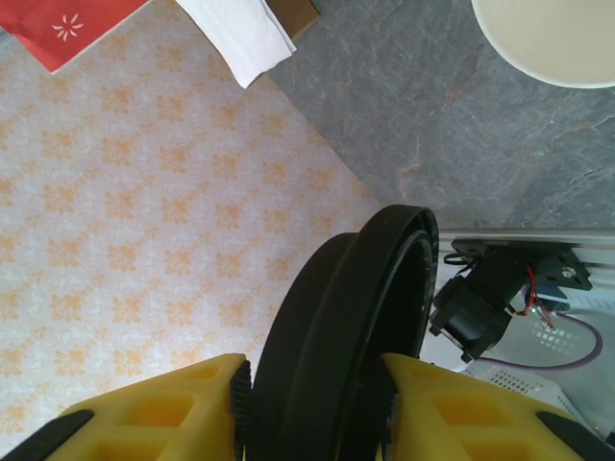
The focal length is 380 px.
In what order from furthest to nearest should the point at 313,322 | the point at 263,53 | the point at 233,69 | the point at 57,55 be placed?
the point at 233,69 → the point at 263,53 → the point at 57,55 → the point at 313,322

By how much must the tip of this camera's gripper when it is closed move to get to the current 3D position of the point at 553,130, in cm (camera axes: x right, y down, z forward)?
(20.7, -11.9, 22.6)

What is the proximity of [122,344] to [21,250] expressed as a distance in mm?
230

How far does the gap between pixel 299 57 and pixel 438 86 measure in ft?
0.775

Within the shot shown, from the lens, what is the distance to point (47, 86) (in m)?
0.634

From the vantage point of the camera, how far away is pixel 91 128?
2.142 feet

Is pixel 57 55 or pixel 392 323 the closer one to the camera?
pixel 392 323

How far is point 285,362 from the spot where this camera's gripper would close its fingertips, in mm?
32

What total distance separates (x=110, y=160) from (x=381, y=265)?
2.336 feet

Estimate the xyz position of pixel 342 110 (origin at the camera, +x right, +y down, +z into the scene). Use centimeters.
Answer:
(4.7, -17.5, 56.2)

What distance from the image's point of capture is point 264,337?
735 mm

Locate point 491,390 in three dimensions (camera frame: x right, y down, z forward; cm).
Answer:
(3.4, 3.1, 7.0)

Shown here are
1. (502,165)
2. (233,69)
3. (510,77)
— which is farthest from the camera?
(233,69)

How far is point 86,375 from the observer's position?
648mm

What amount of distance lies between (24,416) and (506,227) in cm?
80.7

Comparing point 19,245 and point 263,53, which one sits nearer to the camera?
point 263,53

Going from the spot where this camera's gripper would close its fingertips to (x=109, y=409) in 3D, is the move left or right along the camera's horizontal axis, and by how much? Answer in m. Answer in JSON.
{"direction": "left", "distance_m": 0.035}

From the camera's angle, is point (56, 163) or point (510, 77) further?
point (56, 163)

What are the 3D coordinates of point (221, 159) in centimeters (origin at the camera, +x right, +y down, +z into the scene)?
(-17.1, -12.8, 71.5)

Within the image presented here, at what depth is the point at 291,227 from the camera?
0.752 m

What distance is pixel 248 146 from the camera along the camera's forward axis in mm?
729

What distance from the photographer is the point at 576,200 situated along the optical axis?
0.357 m

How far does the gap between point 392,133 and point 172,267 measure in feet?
1.491

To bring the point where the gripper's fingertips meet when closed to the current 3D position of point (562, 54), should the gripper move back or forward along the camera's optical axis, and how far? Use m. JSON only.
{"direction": "forward", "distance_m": 0.069}

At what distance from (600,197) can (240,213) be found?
21.87 inches

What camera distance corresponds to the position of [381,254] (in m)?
0.067

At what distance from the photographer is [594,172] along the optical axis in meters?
0.321
